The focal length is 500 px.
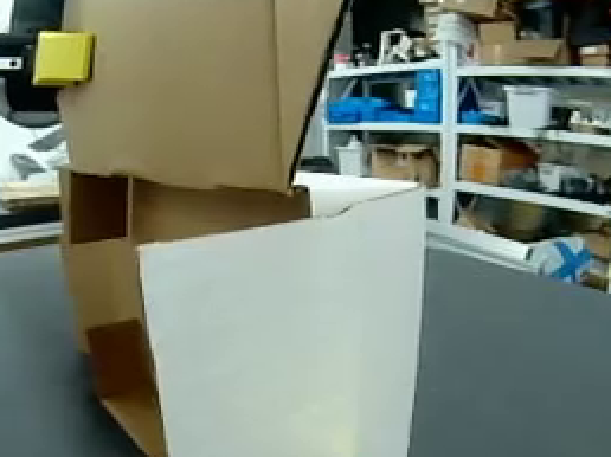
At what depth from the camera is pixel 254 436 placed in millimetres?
91

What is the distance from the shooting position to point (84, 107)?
214 mm

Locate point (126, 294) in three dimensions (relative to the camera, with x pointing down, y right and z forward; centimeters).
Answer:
(4.0, -10.8, 28.8)

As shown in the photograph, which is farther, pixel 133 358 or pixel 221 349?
pixel 133 358

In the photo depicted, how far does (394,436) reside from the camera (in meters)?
0.127

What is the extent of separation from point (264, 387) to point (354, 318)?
2.6cm

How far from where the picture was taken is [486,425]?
26.1 cm

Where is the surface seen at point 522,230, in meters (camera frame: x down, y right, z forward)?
(-0.009, 1.368, 2.941)

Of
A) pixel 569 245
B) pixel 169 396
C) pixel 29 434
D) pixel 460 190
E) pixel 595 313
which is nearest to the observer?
pixel 169 396

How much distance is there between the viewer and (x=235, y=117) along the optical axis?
4.26 inches

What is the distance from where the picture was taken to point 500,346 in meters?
0.378

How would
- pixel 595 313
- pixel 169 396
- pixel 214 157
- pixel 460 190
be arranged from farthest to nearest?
pixel 460 190 → pixel 595 313 → pixel 214 157 → pixel 169 396

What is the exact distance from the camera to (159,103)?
0.142m

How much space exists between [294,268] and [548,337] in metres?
0.385

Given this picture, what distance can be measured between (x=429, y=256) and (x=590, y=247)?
2.280 m

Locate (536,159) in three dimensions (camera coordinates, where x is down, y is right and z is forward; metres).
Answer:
(-0.442, 1.420, 2.818)

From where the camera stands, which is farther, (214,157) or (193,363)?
(214,157)

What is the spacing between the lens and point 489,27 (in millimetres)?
2669

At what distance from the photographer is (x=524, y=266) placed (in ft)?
7.598

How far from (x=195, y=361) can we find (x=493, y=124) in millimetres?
3081

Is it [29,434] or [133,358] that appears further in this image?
[133,358]

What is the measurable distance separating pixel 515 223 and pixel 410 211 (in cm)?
319.9

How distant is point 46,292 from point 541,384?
1.543ft
